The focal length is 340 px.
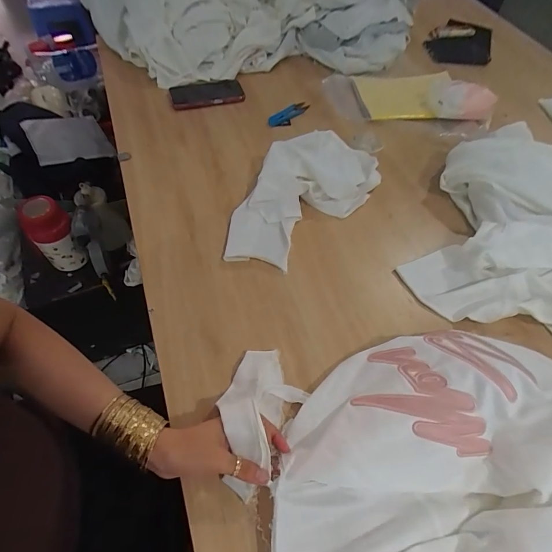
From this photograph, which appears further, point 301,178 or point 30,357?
point 301,178

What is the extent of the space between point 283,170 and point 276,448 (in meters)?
0.427

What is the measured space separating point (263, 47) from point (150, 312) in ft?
2.246

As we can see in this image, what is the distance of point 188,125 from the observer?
2.563 feet

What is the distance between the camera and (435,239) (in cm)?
58.4

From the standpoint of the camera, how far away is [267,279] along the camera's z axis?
536 mm

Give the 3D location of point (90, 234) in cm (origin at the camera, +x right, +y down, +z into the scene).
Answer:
(-44.6, -10.1, 81.4)

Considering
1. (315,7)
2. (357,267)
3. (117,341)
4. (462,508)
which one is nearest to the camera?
(462,508)

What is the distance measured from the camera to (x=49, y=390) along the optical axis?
33.9 centimetres

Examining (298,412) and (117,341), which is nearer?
(298,412)

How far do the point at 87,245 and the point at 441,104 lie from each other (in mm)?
866

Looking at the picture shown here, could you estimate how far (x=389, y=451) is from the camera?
37.2cm

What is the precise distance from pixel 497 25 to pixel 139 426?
131.1 cm

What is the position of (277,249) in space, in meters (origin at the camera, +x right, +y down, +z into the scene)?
(0.002, -0.043, 0.552)

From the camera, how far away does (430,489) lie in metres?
0.373

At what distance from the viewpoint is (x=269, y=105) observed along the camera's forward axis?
0.773 meters

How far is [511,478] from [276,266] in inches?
15.09

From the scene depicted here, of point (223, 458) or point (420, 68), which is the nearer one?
point (223, 458)

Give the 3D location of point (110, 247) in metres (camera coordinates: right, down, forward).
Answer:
(-0.471, -0.080, 0.961)

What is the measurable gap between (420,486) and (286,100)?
0.761 metres

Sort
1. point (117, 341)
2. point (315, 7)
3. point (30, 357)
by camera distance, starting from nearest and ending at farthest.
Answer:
point (30, 357), point (315, 7), point (117, 341)

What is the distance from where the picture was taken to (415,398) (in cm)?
39.1

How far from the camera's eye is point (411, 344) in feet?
1.450
